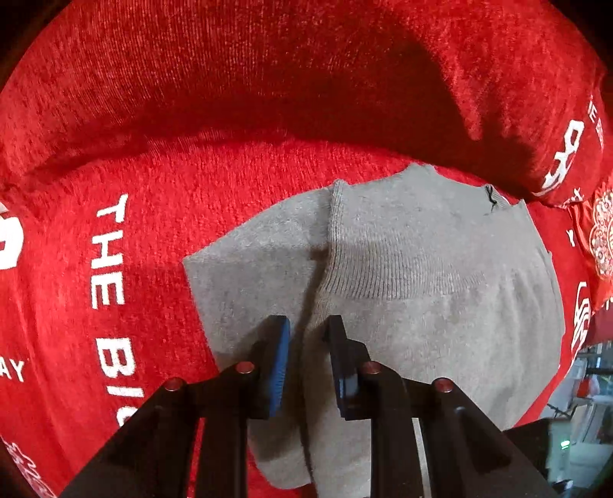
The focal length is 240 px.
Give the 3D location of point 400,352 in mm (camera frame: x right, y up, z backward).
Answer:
(60, -59, -137)

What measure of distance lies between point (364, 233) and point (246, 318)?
0.096 m

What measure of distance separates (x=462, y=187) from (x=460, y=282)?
0.132 meters

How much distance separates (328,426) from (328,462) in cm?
2.8

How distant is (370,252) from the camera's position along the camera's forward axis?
15.4 centimetres

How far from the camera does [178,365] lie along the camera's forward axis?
0.411 ft

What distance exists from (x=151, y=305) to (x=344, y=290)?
0.129m

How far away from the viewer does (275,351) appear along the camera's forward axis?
92 mm

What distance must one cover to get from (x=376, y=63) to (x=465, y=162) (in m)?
0.188

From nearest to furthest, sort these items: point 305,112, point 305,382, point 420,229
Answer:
point 305,382 < point 305,112 < point 420,229

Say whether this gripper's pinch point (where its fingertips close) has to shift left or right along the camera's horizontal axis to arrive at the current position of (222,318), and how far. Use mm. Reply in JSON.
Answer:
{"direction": "left", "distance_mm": 49}

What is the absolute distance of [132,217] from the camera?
145 millimetres

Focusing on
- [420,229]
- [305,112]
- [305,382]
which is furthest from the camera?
[420,229]

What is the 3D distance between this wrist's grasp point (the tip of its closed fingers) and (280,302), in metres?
0.021

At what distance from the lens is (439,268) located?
0.163 m

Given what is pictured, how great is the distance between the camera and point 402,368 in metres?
0.133

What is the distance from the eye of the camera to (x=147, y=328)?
12.7 centimetres

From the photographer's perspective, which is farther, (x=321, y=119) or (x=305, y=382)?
(x=321, y=119)

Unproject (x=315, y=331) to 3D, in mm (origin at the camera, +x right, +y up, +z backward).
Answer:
(4, -40, -131)

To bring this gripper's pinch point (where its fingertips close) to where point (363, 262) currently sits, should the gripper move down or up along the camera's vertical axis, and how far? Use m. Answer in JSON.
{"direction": "up", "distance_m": 0.034}

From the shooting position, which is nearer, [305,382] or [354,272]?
[305,382]

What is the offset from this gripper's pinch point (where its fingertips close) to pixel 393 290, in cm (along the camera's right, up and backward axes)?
(5.7, 1.5, -1.9)

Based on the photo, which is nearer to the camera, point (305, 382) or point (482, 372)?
point (305, 382)

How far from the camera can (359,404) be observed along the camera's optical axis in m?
0.069

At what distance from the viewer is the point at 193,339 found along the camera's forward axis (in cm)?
13.3

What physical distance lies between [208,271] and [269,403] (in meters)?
0.092

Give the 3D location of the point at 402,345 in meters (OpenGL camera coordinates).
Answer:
(0.062, -0.055, -0.139)
